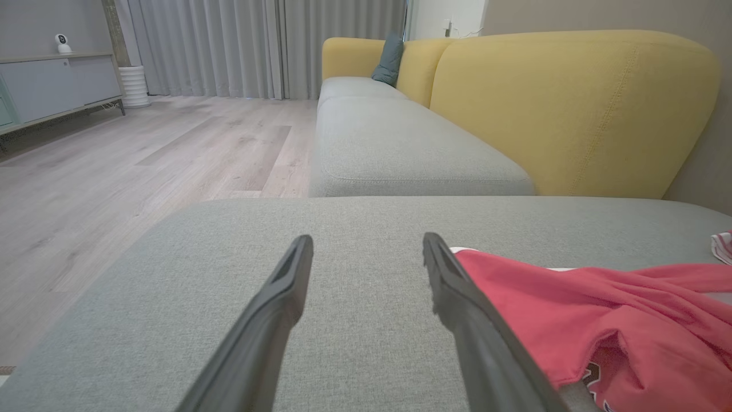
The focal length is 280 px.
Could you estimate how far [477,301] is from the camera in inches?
2.96

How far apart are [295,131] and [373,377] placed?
2187mm

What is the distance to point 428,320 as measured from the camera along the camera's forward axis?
247 mm

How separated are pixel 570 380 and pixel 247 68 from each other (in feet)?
12.939

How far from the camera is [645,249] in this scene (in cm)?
35.1

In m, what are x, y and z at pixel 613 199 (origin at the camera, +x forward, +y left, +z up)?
(0.536, -0.490, 0.037)

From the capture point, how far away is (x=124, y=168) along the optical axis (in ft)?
4.638

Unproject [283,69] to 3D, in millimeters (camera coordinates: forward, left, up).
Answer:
(3353, 999, 1807)

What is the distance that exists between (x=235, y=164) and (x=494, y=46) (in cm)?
134.6

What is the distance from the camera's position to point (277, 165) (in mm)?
1554

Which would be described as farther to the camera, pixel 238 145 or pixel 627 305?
pixel 238 145

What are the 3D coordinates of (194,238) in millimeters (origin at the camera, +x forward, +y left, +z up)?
(350, 218, -26)

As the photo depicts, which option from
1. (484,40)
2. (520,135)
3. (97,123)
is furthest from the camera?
(97,123)

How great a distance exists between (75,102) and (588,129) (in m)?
2.917

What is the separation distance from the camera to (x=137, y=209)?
1.081 m

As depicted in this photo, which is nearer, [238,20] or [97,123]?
[97,123]

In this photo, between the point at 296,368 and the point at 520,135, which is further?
the point at 520,135

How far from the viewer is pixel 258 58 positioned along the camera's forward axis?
10.606 ft

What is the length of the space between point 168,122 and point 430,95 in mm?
2089

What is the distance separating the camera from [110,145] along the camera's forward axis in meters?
1.695

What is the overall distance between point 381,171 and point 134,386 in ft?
1.785

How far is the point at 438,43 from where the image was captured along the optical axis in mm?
1597

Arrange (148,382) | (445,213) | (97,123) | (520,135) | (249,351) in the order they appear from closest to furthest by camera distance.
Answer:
(249,351) < (148,382) < (445,213) < (520,135) < (97,123)
